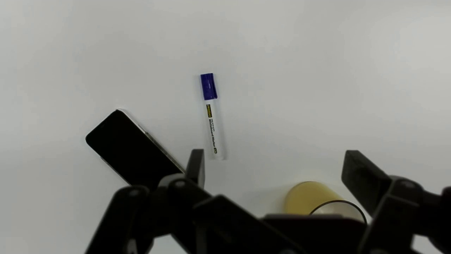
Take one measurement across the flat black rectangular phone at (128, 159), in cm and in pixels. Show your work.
True size ≈ 7.4 cm
Edge pixels: (116, 172), (151, 137)
Size in pixels = √((151 - 116)² + (172 - 137)²) = 49 px
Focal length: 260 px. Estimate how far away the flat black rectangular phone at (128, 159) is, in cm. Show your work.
Distance = focal length × true size / size in pixels = 260 × 7.4 / 49 = 39.3 cm
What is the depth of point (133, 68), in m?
0.367
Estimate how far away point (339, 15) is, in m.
0.381
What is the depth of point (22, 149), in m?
0.372
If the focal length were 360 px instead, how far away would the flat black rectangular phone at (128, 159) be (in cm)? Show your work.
Distance = focal length × true size / size in pixels = 360 × 7.4 / 49 = 54.4 cm
